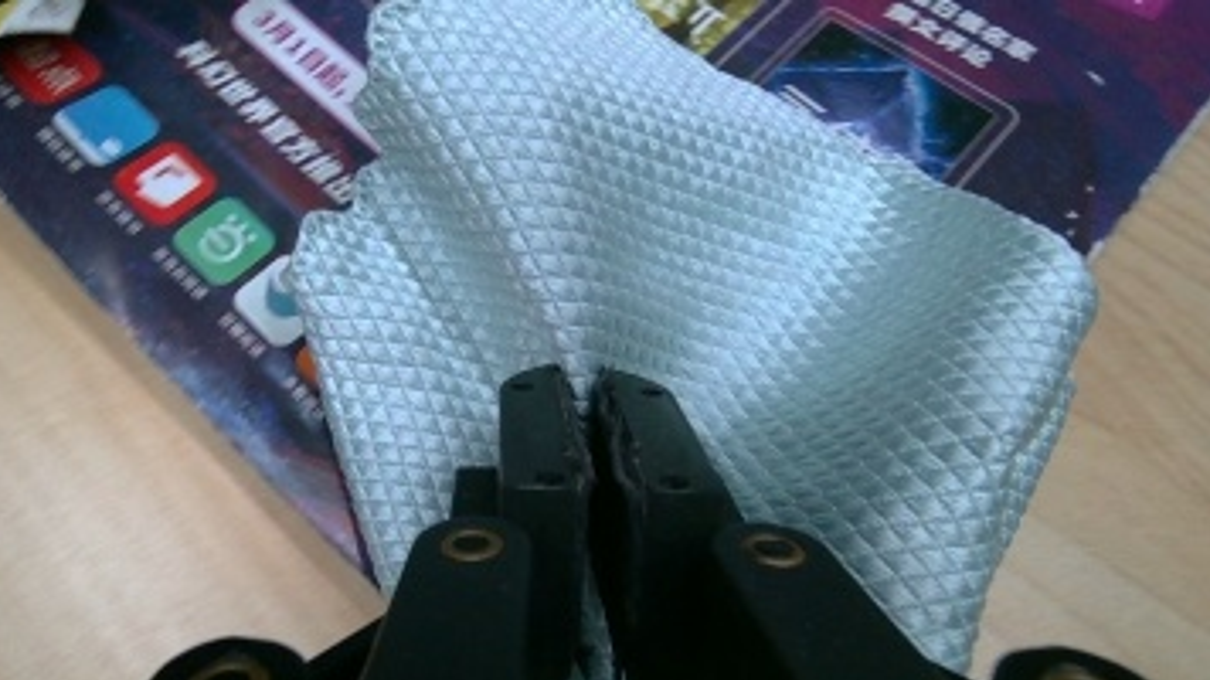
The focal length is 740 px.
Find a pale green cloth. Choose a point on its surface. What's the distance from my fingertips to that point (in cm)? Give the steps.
Where the fingertips would meet: pixel (577, 450), depth ≈ 11.2 cm
Pale green cloth: pixel (749, 239), depth ≈ 11.2 cm
Forward = object depth − fingertip depth = 11.2 − 11.2 = 0.0 cm
Right of the fingertips ≈ 2.6 cm
Down from the fingertips ≈ -3.2 cm
Total distance = √(forward² + right² + down²) = √(0.0² + 2.6² + (-3.2)²) = 4.1 cm
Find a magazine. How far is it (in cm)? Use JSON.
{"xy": [90, 154], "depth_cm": 12.8}
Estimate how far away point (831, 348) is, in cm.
10.6
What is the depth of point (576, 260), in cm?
10.0
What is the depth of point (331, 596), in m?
0.12
